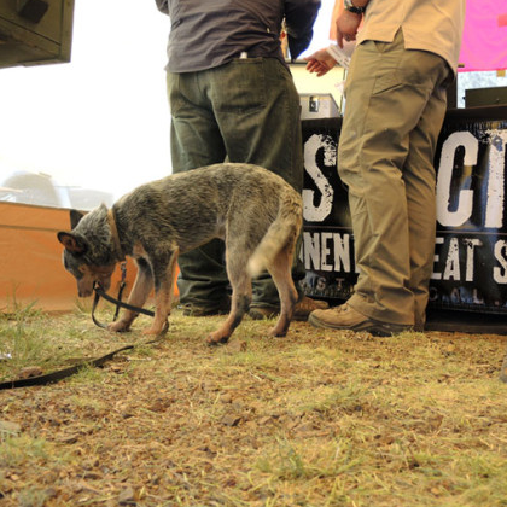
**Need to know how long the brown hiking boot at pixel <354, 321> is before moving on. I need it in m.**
0.309 meters

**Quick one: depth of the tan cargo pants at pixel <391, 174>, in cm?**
200.5 centimeters

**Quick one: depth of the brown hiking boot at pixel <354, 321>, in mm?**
1986 millimeters

